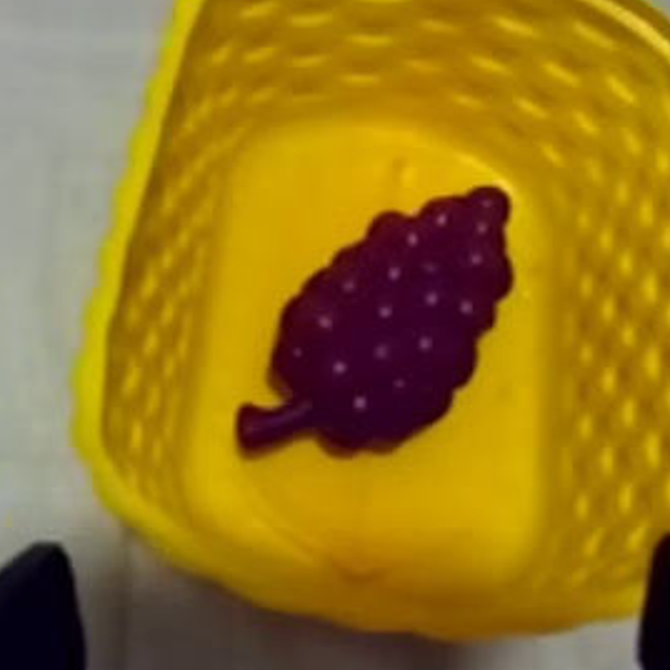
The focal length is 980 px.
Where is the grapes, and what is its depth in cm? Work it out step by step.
Position in the image: (393, 318)
Endpoints: (329, 449), (440, 198)
Size in the image = √((440 − 329)² + (449 − 198)²) = 274 px
Physical size ≈ 9.4 cm
Distance = focal length × physical size / size in the image = 980 × 9.4 / 274 = 33.6 cm
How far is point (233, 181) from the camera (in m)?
0.361
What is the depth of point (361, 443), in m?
0.326
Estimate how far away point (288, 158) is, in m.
0.371
